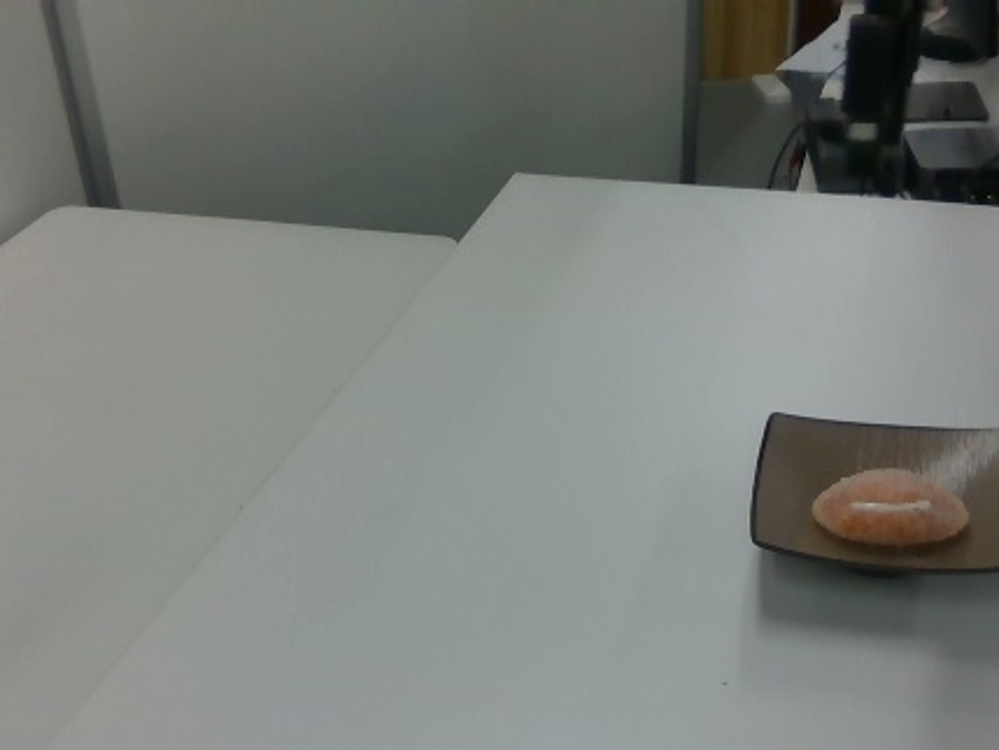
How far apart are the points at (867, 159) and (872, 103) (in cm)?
4.2
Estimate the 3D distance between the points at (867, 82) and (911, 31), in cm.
4.2
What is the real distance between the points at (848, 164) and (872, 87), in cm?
5.0
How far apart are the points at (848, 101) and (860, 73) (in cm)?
1.8
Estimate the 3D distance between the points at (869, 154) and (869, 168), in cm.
1.0
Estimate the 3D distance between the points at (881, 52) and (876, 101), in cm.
3.0
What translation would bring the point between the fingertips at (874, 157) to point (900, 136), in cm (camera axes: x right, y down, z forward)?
2.7, -2.3, 2.8
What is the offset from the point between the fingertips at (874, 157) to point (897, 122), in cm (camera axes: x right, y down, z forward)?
2.4, -3.2, 2.4
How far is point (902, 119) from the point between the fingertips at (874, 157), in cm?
4.8
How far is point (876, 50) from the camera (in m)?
0.90
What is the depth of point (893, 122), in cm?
102.3
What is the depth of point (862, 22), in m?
0.90
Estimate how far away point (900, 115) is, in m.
1.02
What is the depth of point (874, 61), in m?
0.90
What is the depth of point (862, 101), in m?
0.92
